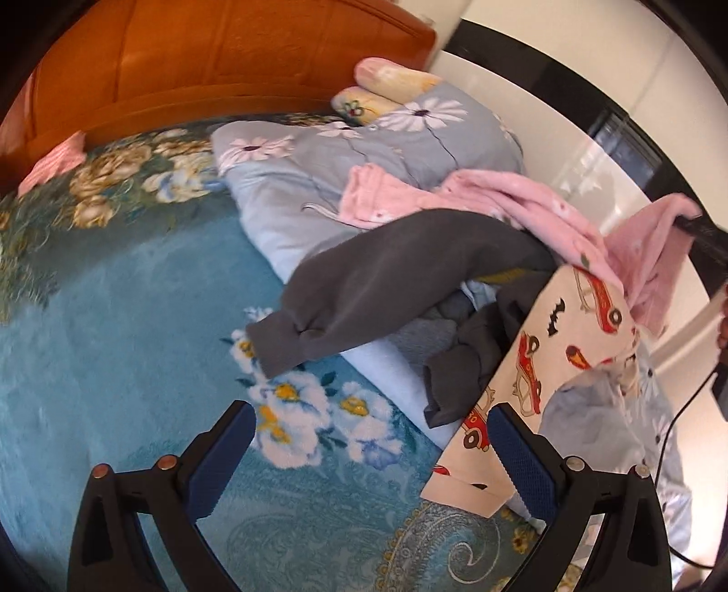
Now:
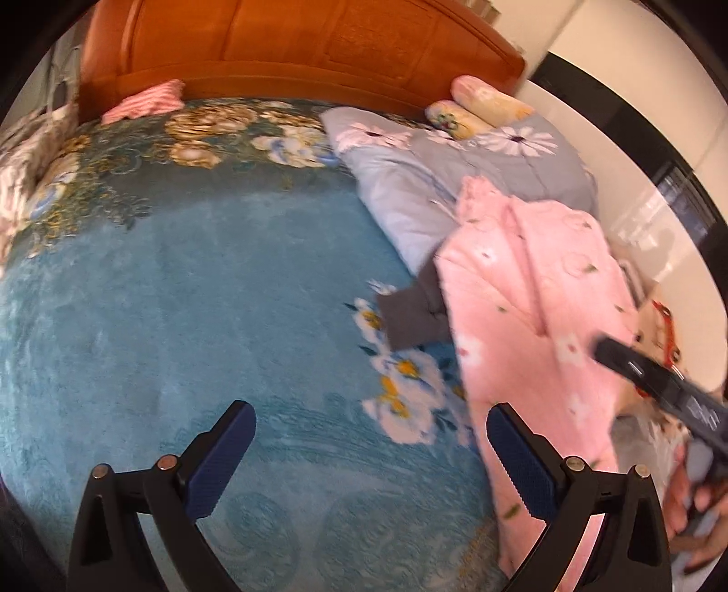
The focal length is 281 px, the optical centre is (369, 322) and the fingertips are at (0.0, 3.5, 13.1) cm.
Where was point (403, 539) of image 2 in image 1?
[305, 557]
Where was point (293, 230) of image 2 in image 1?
[174, 274]
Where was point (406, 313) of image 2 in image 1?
[274, 338]
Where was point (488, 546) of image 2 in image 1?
[408, 556]
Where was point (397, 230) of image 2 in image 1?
[269, 249]
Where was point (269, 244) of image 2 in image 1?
[153, 295]
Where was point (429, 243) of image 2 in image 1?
[298, 257]
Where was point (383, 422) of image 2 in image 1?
[265, 451]
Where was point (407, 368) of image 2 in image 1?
[286, 392]
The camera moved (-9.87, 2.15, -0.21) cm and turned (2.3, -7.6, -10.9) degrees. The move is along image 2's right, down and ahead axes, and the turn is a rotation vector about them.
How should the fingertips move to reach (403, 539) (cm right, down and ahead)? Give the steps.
Match in image 1: (305, 557)
Lens distortion: too large to triangulate
Depth by eye ≈ 17.7 cm
Right of the camera ≈ 2.7 cm
Down from the camera ≈ 17.7 cm
From the fingertips = (right, down, depth) - fingertips = (2.7, 17.7, 17.7) - (0.0, 3.5, 13.1) = (2.7, 14.2, 4.6) cm
Would closing now pinch that exact spot? no
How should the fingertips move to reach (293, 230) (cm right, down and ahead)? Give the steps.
Match in image 1: (174, 274)
Lens distortion: too large to triangulate
Depth by eye ≈ 31.8 cm
Right of the camera ≈ -9.2 cm
Down from the camera ≈ -11.2 cm
From the fingertips = (right, down, depth) - fingertips = (-9.2, -11.2, 31.8) - (0.0, 3.5, 13.1) = (-9.2, -14.7, 18.7) cm
Would closing now pinch that exact spot? no
